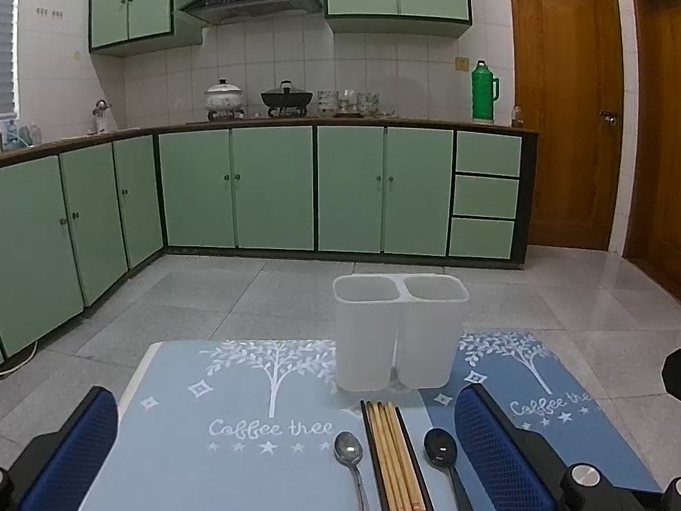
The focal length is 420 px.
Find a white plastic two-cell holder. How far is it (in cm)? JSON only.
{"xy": [401, 322], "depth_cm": 44.2}
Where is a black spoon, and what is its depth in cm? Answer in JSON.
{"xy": [439, 446], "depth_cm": 36.4}
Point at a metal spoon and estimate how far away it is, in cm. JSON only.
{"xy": [348, 449], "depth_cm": 37.9}
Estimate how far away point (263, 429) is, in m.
0.42
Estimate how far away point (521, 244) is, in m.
2.06
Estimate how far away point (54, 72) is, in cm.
203.6
